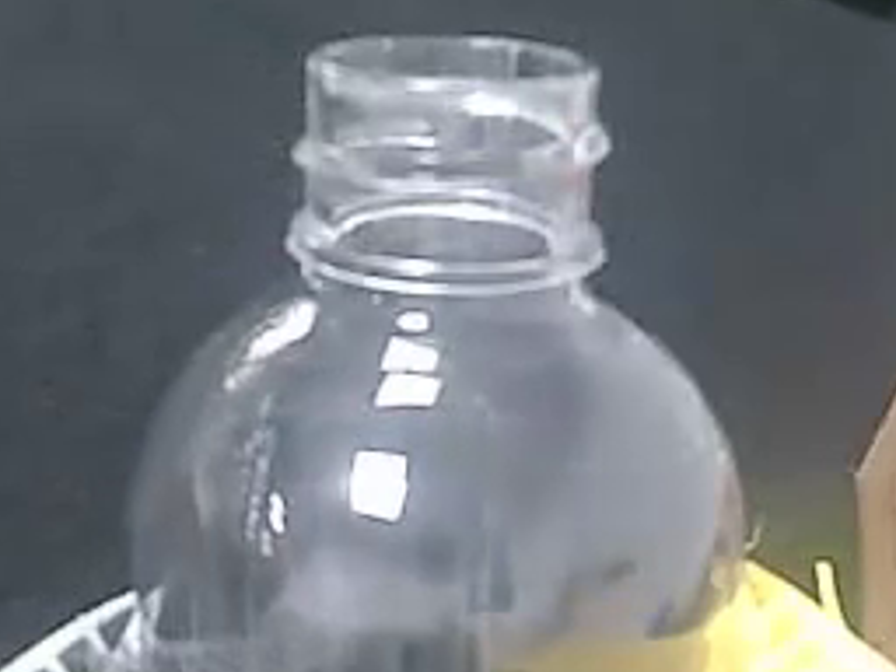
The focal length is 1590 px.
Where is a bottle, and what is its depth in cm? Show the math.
Pixel: (439, 498)
Endpoints: (141, 619), (708, 619)
Span in the image = 708 - 141 = 567 px
Physical span ~ 3.9 cm
Depth = focal length * physical span / span in the image = 1590 * 3.9 / 567 = 10.9 cm
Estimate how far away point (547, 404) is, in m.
0.105
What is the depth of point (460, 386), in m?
0.105
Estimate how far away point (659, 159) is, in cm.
37.0
